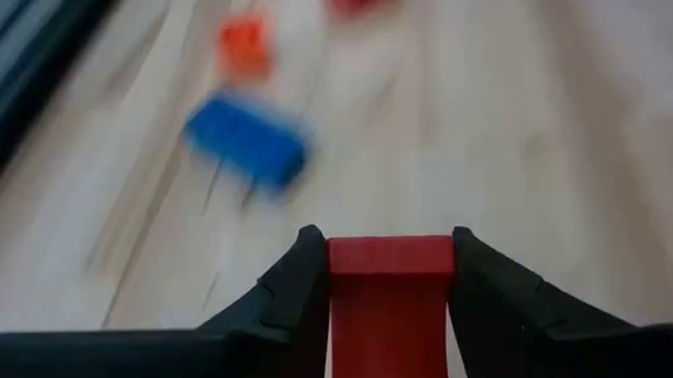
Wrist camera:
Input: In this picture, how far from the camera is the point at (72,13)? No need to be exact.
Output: Around 279 millimetres.
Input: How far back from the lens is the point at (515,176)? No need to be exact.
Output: Around 207 millimetres.
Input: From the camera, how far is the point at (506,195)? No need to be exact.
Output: Around 202 millimetres.
